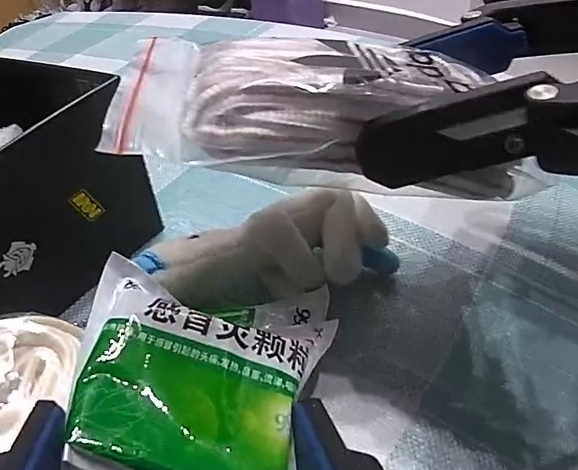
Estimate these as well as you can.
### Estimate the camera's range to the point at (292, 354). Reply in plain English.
It's 12.9 centimetres away.

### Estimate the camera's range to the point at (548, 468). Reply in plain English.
It's 12.6 centimetres away.

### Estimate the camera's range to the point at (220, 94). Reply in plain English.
It's 11.4 centimetres away.

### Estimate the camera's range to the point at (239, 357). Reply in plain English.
It's 12.2 centimetres away.

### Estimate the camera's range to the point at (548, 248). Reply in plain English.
It's 19.6 centimetres away.

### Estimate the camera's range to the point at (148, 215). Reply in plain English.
It's 20.0 centimetres away.

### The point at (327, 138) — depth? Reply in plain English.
11.7 centimetres from the camera.

